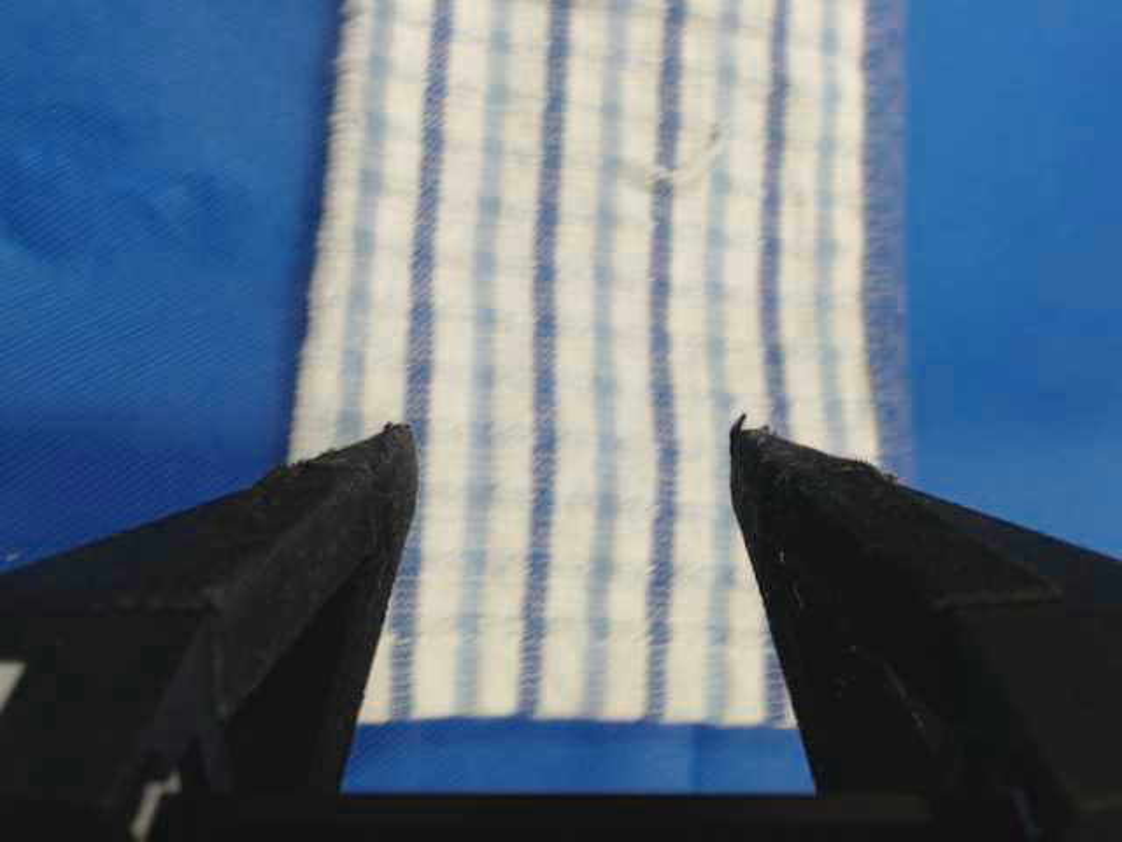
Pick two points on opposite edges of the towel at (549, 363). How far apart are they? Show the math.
True size ≈ 14.4 cm
Edge pixels: (300, 363), (901, 363)
Size in the image = 901 - 300 = 601 px
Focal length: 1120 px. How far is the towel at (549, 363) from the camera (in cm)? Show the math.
Distance = focal length × true size / size in the image = 1120 × 14.4 / 601 = 26.8 cm
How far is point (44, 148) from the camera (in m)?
0.228
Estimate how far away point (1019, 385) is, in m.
0.281
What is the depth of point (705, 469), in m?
0.255
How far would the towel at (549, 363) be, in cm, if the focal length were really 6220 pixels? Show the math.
Distance = focal length × true size / size in the image = 6220 × 14.4 / 601 = 149.0 cm
